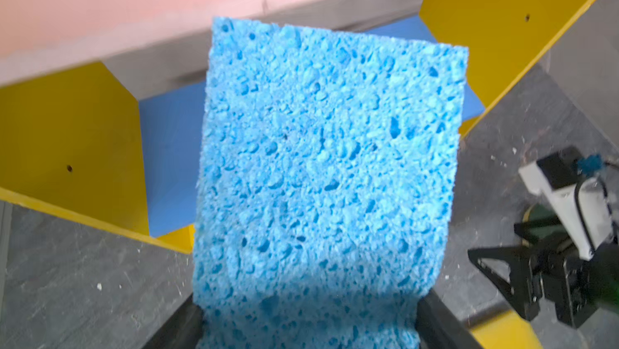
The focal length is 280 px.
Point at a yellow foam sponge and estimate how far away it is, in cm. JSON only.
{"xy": [503, 334], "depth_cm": 39.2}
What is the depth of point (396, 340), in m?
0.08
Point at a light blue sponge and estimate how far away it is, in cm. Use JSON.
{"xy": [332, 113], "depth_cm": 7.9}
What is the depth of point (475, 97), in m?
0.42
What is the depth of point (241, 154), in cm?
7.7
